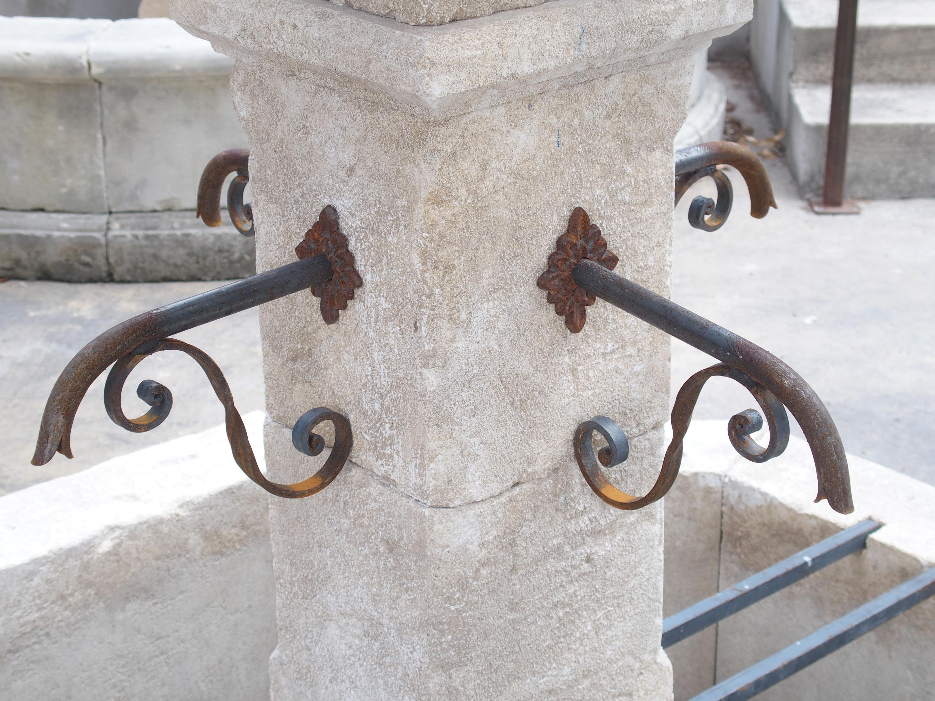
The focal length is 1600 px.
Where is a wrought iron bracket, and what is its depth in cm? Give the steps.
Position in the image: (203, 309)
Edges: (34, 464), (349, 250)
Span in the image = √((349 − 34)² + (464 − 250)²) = 381 px
Actual span ≈ 31.7 cm
Depth = focal length × actual span / span in the image = 1600 × 31.7 / 381 = 133.1 cm
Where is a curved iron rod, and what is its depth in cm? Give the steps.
Position in the image: (161, 330)
Edges: (43, 414), (323, 254)
Span in the image = √((323 − 43)² + (414 − 254)²) = 322 px
Actual span ≈ 26.2 cm
Depth = focal length × actual span / span in the image = 1600 × 26.2 / 322 = 130.2 cm
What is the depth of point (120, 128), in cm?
359.8
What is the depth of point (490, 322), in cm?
138.1
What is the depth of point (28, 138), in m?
3.607
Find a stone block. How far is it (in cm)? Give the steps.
Position in the image: (160, 112)
Edges: (156, 19), (166, 207)
Span in the image = √((166 − 156)² + (207 − 19)²) = 188 px
Actual span ≈ 42.3 cm
Depth = focal length × actual span / span in the image = 1600 × 42.3 / 188 = 360.0 cm
